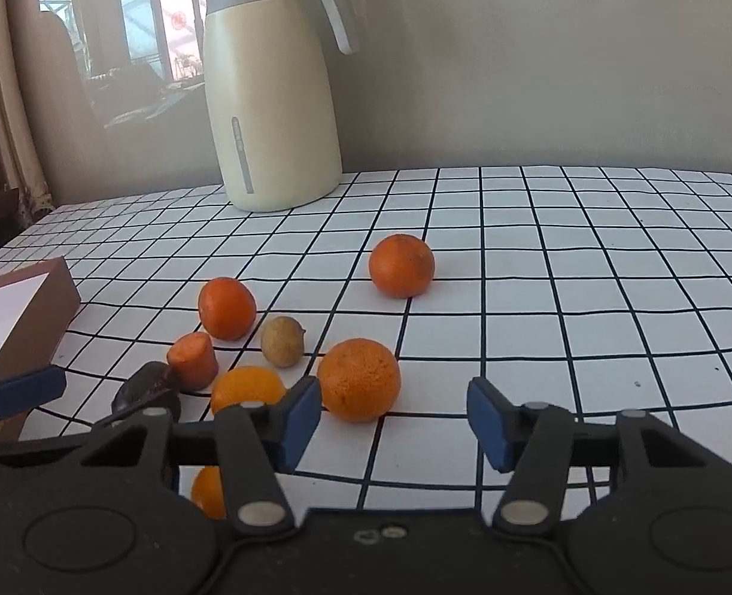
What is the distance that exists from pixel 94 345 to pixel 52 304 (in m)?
0.056

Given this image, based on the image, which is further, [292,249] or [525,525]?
[292,249]

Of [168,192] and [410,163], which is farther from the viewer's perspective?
[168,192]

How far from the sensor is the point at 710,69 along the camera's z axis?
35.7 cm

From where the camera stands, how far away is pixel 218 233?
0.425m

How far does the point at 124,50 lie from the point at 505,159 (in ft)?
1.839

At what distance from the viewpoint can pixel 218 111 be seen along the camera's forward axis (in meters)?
0.401

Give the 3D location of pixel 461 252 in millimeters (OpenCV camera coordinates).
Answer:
(70, -33, 325)

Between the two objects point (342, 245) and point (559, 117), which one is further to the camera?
point (559, 117)

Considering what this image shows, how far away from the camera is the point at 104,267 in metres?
0.400

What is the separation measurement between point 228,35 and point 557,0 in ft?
1.137

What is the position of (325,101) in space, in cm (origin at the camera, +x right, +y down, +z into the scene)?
(-4.3, -19.5, 41.6)

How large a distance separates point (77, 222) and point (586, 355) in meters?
0.650

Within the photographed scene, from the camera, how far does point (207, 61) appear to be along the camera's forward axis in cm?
38.4

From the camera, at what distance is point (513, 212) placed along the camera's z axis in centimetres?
36.9

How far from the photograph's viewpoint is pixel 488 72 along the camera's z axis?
17.35 inches

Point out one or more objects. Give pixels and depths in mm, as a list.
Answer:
- big orange (358, 381): 189 mm

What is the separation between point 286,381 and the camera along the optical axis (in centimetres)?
23.6
